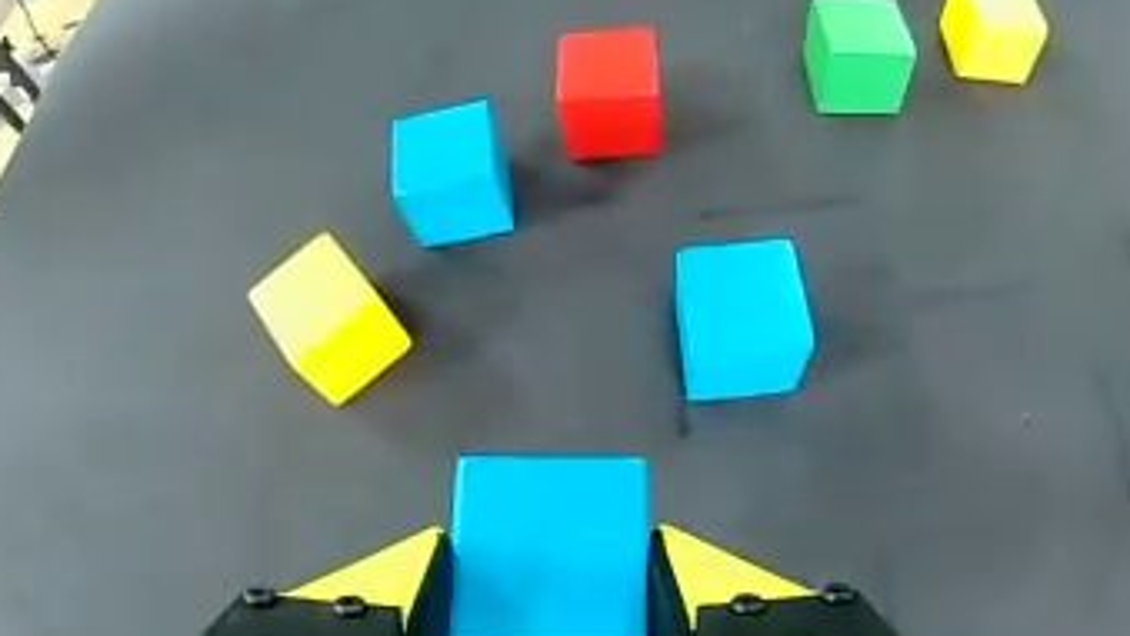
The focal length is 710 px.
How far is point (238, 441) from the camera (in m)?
0.194
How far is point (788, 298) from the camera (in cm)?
16.2
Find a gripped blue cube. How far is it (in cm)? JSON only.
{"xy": [548, 531], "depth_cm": 9.5}
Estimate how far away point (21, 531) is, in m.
0.185
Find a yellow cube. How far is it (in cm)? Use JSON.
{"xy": [321, 308], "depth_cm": 17.7}
